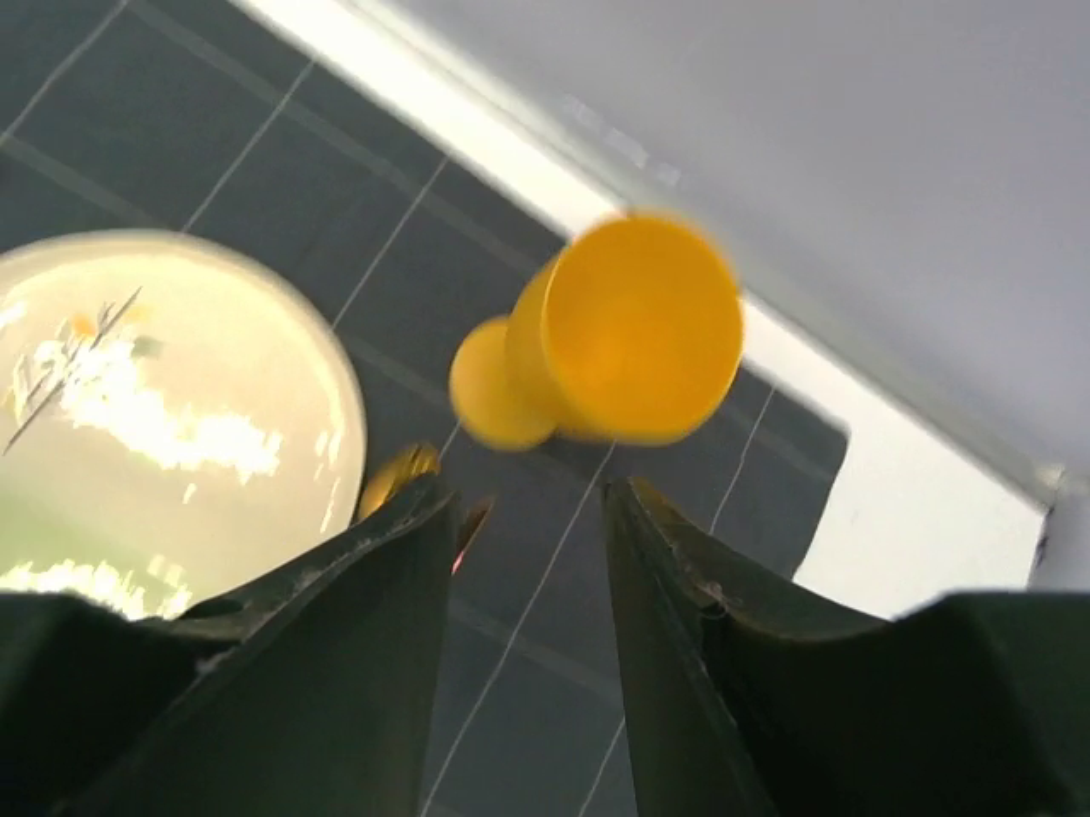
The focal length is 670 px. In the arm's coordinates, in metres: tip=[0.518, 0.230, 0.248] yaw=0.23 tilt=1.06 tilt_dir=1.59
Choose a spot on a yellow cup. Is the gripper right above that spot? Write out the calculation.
Yellow cup: pixel (665, 365)
Spot straight below the gripper: (385, 495)
Offset right in the image ≈ 0.089 m
Offset up in the image ≈ 0.052 m
Image right, in the arm's axes = (cos(yaw), sin(yaw)) = (cos(0.23), sin(0.23)) = (0.974, 0.228)
Image up, in the arm's axes = (-sin(yaw), cos(yaw)) = (-0.228, 0.974)
Move = offset right · image right + offset up · image up = 0.089 · (0.974, 0.228) + 0.052 · (-0.228, 0.974) = (0.075, 0.071) m
Goal = tip + move = (0.518, 0.230) + (0.075, 0.071) = (0.593, 0.301) m
Length of the move = √(0.075² + 0.071²) = 0.103 m
Lined up (within 0.02 m)? 0.103 ≥ 0.02, so no
